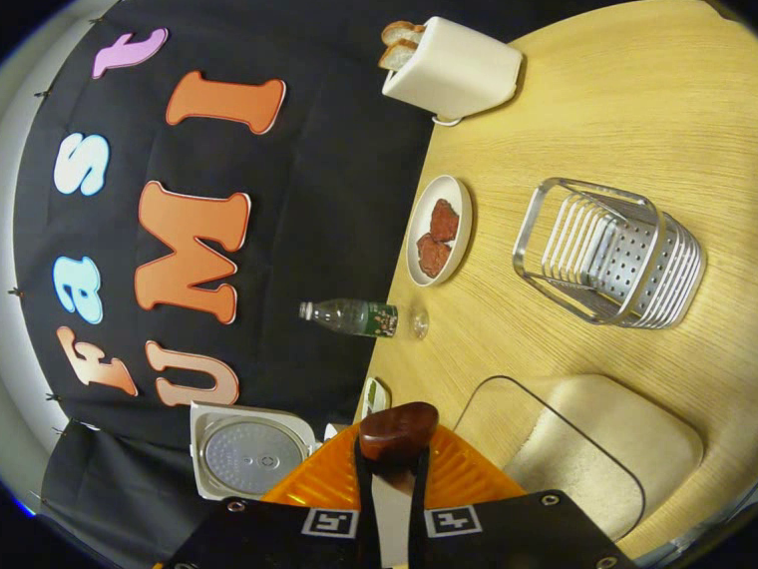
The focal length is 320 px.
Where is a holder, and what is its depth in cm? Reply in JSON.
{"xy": [613, 255], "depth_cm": 21.0}
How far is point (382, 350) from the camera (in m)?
0.764
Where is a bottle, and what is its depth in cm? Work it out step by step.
Pixel: (351, 318)
Opposite edges: (299, 310), (397, 322)
Apparent size = sqrt((397 - 299)^2 + (322 - 310)^2) = 99 px
Physical size: about 16.0 cm
Distance from the camera = focal length * physical size / apparent size = 320 * 16.0 / 99 = 51.7 cm
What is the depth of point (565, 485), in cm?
18.2
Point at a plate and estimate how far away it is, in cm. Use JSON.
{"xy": [439, 232], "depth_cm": 52.9}
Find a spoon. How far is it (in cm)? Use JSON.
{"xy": [398, 432], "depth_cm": 9.8}
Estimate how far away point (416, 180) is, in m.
0.749
